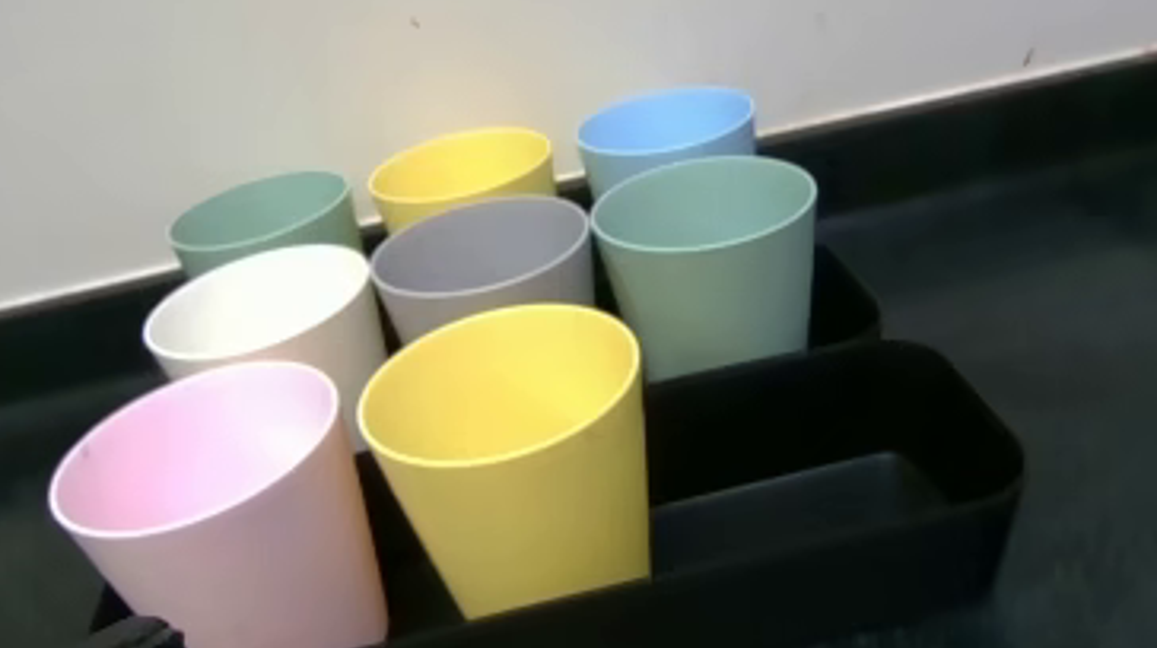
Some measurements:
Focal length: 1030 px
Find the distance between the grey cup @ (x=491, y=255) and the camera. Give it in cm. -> 38.1 cm
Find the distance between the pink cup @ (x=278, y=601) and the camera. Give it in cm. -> 26.0 cm
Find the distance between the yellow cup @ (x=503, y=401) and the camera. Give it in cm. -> 30.1 cm
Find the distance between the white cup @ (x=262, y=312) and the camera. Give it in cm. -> 36.1 cm
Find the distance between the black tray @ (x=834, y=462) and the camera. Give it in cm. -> 35.0 cm
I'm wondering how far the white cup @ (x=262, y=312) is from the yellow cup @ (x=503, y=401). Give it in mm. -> 114 mm
